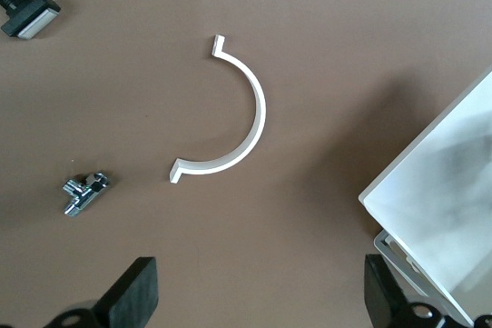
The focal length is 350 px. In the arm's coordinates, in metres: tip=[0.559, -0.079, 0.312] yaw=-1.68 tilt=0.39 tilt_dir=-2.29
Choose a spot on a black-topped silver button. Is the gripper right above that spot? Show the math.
Black-topped silver button: pixel (24, 8)
Where the gripper would land: (197, 110)
Offset right in the picture: about -0.154 m
Offset up in the picture: about 0.123 m
Picture right, in the arm's axes = (cos(yaw), sin(yaw)) = (cos(-1.68), sin(-1.68)) = (-0.109, -0.994)
Picture up, in the arm's axes = (-sin(yaw), cos(yaw)) = (0.994, -0.109)
Move = offset right * picture right + offset up * picture up = -0.154 * (-0.109, -0.994) + 0.123 * (0.994, -0.109) = (0.139, 0.140) m
Goal = tip + move = (0.559, -0.079) + (0.139, 0.140) = (0.698, 0.061) m
Distance to move = sqrt(0.139^2 + 0.140^2) = 0.197 m
Lined up (within 0.02 m)? 0.197 >= 0.02, so no
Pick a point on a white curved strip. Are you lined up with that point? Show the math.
White curved strip: pixel (260, 109)
Where the gripper would land: (197, 110)
Offset right in the picture: about 0.079 m
Offset up in the picture: about -0.003 m
Picture right, in the arm's axes = (cos(yaw), sin(yaw)) = (cos(-1.68), sin(-1.68)) = (-0.109, -0.994)
Picture up, in the arm's axes = (-sin(yaw), cos(yaw)) = (0.994, -0.109)
Move = offset right * picture right + offset up * picture up = 0.079 * (-0.109, -0.994) + (-0.003) * (0.994, -0.109) = (-0.012, -0.078) m
Goal = tip + move = (0.559, -0.079) + (-0.012, -0.078) = (0.547, -0.157) m
Distance to move = sqrt((-0.012)^2 + (-0.078)^2) = 0.079 m
Lined up (within 0.02 m)? 0.079 >= 0.02, so no
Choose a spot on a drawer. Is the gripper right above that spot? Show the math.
Drawer: pixel (445, 208)
Where the gripper would land: (197, 110)
Offset right in the picture: about 0.280 m
Offset up in the picture: about -0.124 m
Picture right, in the arm's axes = (cos(yaw), sin(yaw)) = (cos(-1.68), sin(-1.68)) = (-0.109, -0.994)
Picture up, in the arm's axes = (-sin(yaw), cos(yaw)) = (0.994, -0.109)
Move = offset right * picture right + offset up * picture up = 0.280 * (-0.109, -0.994) + (-0.124) * (0.994, -0.109) = (-0.154, -0.265) m
Goal = tip + move = (0.559, -0.079) + (-0.154, -0.265) = (0.405, -0.344) m
Distance to move = sqrt((-0.154)^2 + (-0.265)^2) = 0.306 m
Lined up (within 0.02 m)? 0.306 >= 0.02, so no
